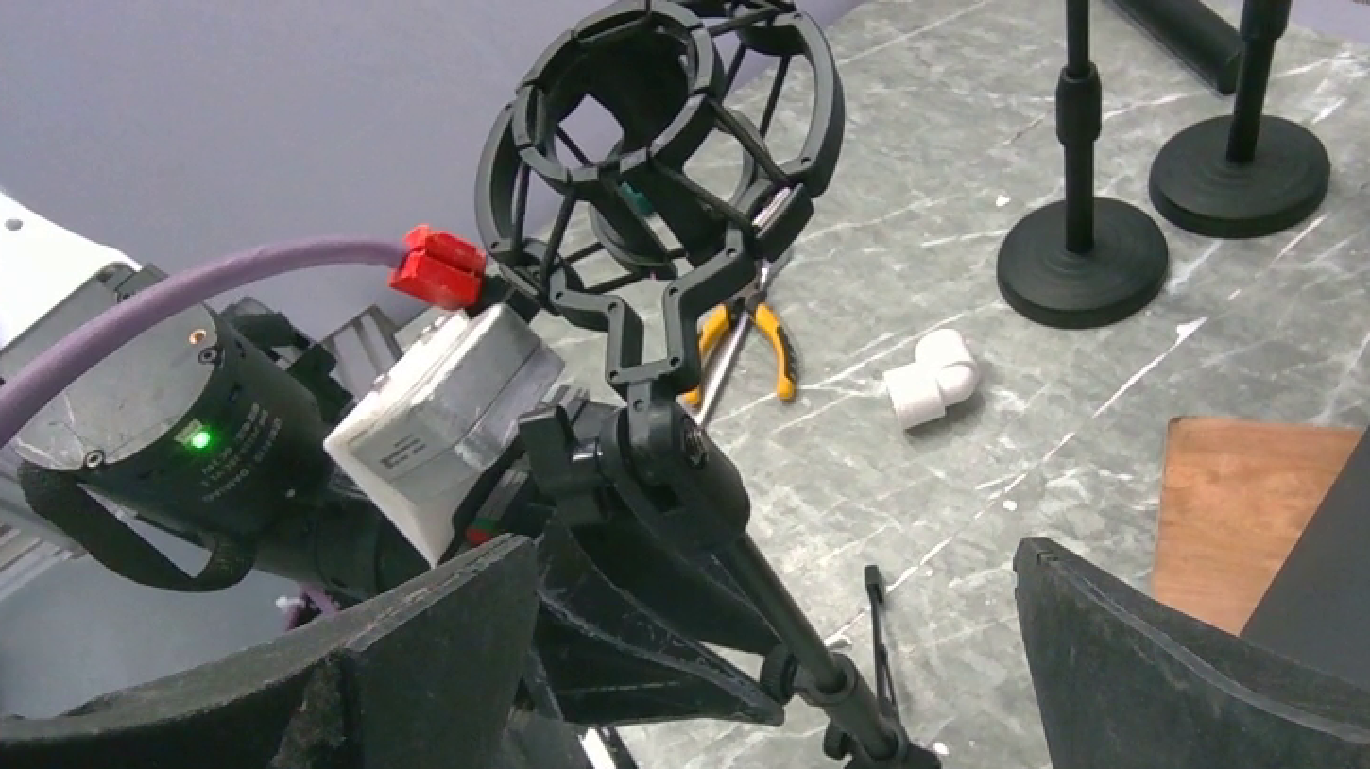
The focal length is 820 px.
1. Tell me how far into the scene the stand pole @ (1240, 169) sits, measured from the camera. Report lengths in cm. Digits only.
54.0
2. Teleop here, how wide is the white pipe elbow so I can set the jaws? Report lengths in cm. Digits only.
4.0
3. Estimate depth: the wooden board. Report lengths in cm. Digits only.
43.2
